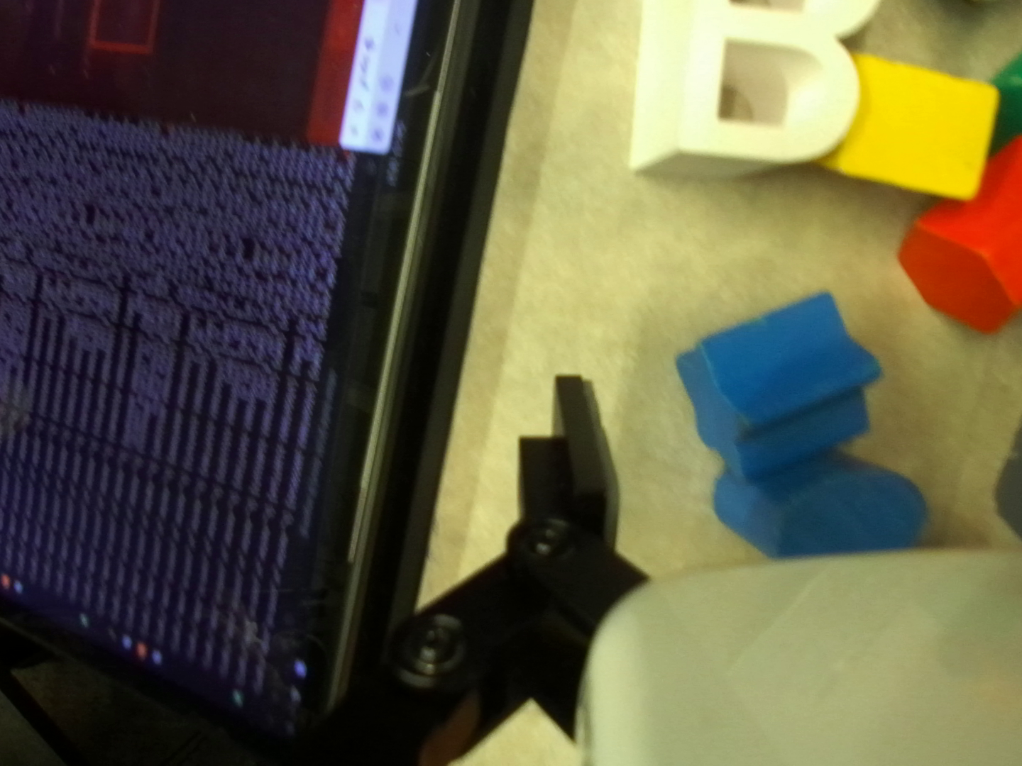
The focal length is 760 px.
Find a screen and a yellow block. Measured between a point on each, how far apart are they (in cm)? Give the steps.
Screen: pixel (135, 397), depth ≈ 23.8 cm
Yellow block: pixel (922, 128), depth ≈ 19.9 cm
Gap in the image plane ≈ 23.5 cm
Depth gap = 23.8 − 19.9 = 3.9 cm
Total distance = √(gap in the image plane² + depth gap²) = √(23.5² + 3.9²) = 23.8 cm
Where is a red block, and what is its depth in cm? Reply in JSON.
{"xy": [1015, 235], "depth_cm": 20.5}
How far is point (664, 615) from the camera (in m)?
0.077
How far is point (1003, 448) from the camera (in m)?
0.255
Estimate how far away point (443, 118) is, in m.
0.200
